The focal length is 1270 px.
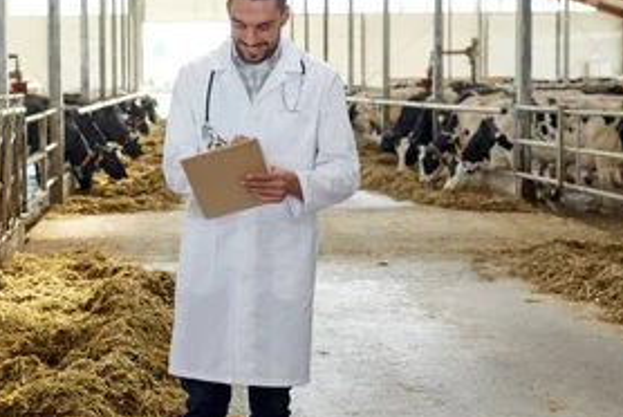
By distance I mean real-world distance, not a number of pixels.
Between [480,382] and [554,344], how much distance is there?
1.00 metres

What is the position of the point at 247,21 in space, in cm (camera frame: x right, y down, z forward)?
(-17, -49, 332)

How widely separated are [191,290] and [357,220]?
8.96m

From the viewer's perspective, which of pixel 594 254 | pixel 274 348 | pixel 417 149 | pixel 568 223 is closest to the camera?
pixel 274 348

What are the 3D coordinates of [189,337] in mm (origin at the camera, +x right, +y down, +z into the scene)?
(-325, 344, 3377)

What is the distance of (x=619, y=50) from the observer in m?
40.6

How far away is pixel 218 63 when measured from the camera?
136 inches

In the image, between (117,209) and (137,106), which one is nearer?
(117,209)

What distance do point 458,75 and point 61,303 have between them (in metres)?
36.0

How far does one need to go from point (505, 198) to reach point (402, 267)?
210 inches

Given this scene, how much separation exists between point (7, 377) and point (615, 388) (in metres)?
2.66

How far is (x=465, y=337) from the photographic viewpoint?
22.4ft

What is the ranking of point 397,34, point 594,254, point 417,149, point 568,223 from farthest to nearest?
point 397,34, point 417,149, point 568,223, point 594,254

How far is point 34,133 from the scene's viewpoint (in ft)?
46.3

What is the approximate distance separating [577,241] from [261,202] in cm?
742

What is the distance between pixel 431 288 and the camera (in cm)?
843

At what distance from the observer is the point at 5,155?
9340 mm

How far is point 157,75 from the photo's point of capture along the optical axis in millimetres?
41059

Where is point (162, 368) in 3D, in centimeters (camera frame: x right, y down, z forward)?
(-65, 70, 551)

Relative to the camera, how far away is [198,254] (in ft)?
11.2

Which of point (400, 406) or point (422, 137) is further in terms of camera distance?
point (422, 137)

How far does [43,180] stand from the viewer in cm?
1333

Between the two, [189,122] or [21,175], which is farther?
[21,175]
